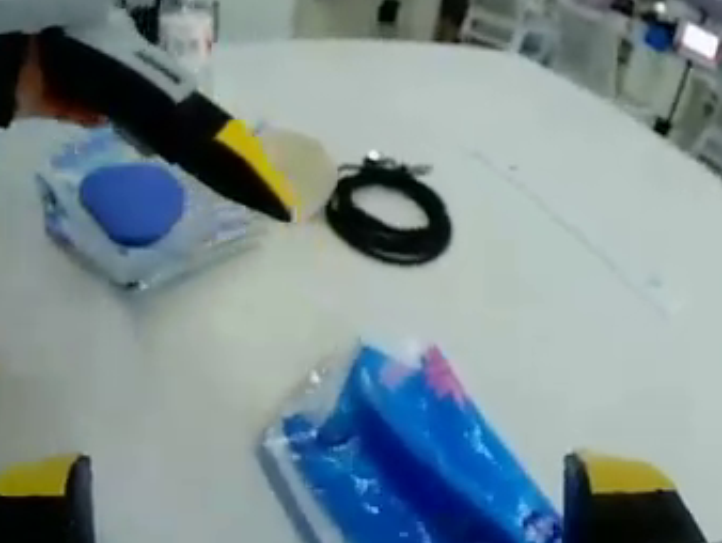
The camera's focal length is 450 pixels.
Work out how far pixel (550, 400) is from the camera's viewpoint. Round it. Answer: 25 centimeters.
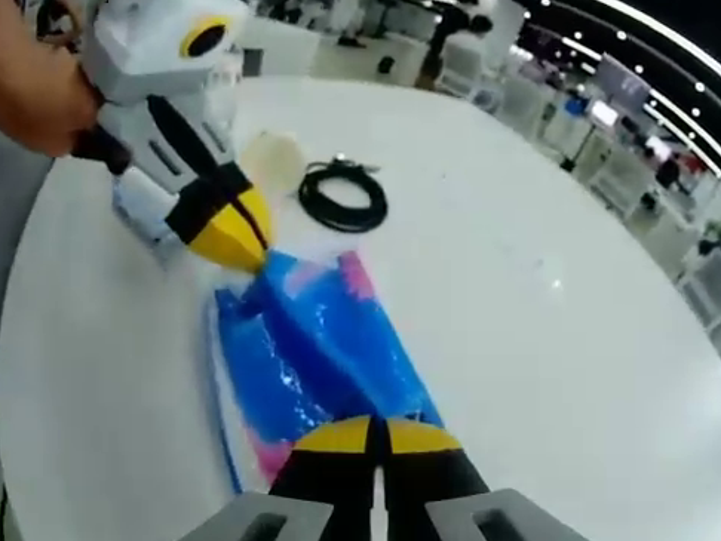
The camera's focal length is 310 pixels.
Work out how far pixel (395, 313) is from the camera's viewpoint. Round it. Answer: 26 centimeters.
